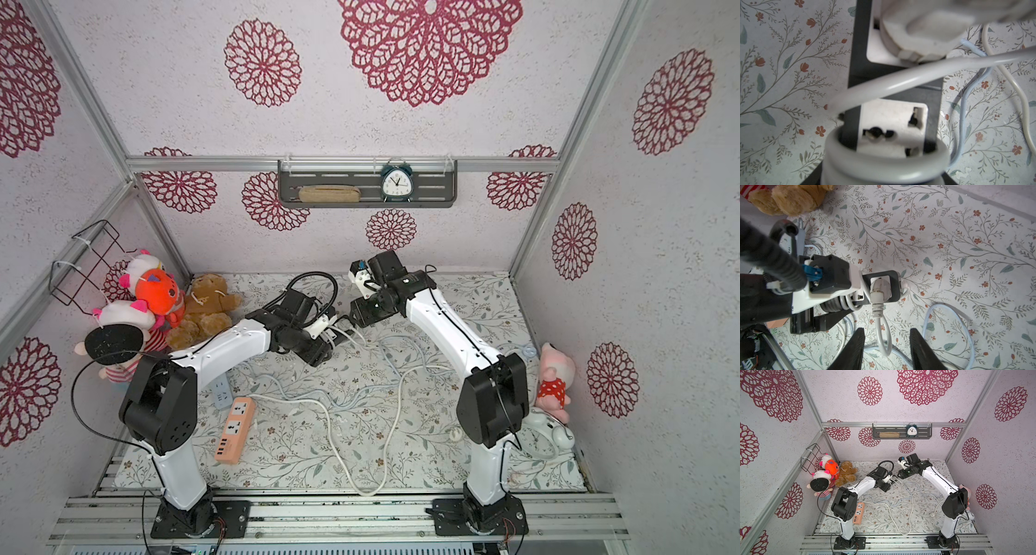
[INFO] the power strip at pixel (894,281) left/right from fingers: 0.4 inches to the right
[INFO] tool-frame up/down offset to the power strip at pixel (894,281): 0.3 inches up
